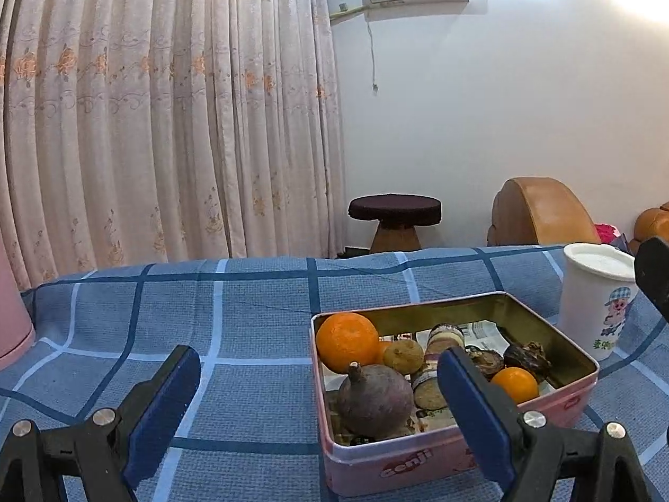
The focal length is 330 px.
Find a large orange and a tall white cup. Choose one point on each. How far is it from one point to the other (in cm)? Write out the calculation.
Large orange: at (347, 338), depth ≈ 22.2 cm
Tall white cup: at (582, 305), depth ≈ 22.3 cm
Difference in the image plane ≈ 22.3 cm
Depth difference = 22.3 − 22.2 = 0.1 cm
Distance = √(difference in the image plane² + depth difference²) = √(22.3² + 0.1²) = 22.3 cm
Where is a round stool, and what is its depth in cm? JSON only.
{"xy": [397, 213], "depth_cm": 194.7}
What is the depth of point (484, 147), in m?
2.052
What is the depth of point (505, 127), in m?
1.923
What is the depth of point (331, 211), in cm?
246.8
